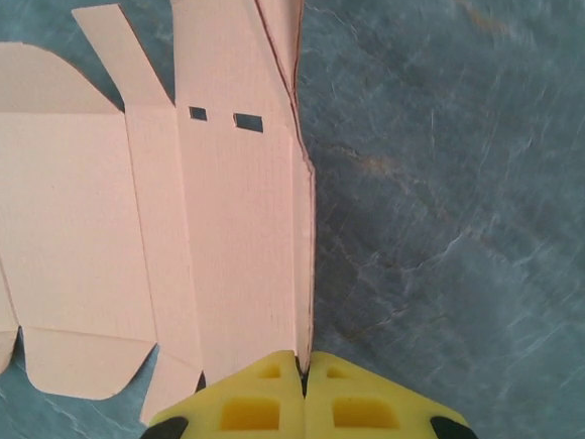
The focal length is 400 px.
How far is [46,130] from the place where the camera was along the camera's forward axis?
0.697 feet

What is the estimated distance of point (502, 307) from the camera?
8.32 inches

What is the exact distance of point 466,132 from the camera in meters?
0.218

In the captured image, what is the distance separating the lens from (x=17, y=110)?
0.211m

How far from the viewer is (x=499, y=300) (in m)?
0.212

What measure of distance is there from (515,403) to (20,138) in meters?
0.305

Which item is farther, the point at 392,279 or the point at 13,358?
the point at 13,358

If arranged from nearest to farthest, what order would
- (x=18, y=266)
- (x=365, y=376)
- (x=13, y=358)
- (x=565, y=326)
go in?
(x=365, y=376) → (x=565, y=326) → (x=18, y=266) → (x=13, y=358)

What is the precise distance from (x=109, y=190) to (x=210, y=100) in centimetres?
9.4

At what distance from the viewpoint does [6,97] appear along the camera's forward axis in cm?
20.5

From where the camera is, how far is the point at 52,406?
26.2cm

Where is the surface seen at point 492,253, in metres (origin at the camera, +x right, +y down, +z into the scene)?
(0.111, 0.019, 0.213)

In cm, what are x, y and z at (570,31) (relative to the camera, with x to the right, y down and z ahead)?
(15.1, -10.2, 20.9)

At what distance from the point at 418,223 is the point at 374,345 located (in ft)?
0.244

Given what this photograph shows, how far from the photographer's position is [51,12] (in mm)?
272

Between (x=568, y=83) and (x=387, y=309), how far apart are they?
159mm

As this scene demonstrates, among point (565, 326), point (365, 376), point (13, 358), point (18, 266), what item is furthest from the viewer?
point (13, 358)

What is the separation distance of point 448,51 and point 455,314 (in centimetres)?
14.8

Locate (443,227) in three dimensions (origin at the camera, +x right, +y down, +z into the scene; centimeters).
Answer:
(8.5, 0.5, 21.9)

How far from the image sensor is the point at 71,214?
8.86 inches

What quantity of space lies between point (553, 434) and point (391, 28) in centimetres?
24.3

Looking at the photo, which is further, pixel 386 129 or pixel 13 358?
pixel 13 358

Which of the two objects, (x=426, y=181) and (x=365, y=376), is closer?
(x=365, y=376)
